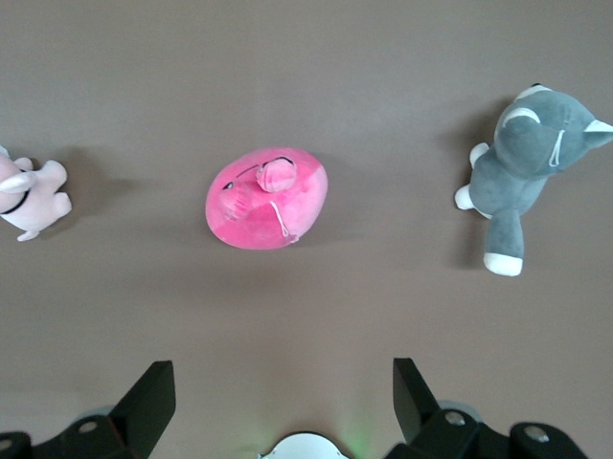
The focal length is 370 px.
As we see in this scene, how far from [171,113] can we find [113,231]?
234 millimetres

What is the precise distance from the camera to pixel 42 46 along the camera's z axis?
0.60 metres

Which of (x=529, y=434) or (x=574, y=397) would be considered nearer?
(x=529, y=434)

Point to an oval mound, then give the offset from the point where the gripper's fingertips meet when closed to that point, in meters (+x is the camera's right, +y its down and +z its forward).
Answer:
(267, 199), offset (-0.043, -0.101, 0.320)

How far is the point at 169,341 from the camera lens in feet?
2.27

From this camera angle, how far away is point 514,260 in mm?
528

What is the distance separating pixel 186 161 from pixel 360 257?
343mm

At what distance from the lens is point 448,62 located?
1.926 feet

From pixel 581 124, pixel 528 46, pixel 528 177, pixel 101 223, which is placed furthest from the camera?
pixel 101 223

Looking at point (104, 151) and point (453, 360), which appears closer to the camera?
point (104, 151)

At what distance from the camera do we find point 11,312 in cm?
68.9

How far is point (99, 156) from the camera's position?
0.63 metres

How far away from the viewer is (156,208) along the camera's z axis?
0.64 m

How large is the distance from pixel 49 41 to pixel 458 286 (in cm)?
80.0

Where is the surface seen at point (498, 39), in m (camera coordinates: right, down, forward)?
(0.299, -0.302, 0.578)

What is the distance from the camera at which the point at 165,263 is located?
0.66m

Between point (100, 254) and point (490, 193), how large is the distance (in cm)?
66.5

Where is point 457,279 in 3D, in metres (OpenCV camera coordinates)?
(0.264, 0.087, 0.656)
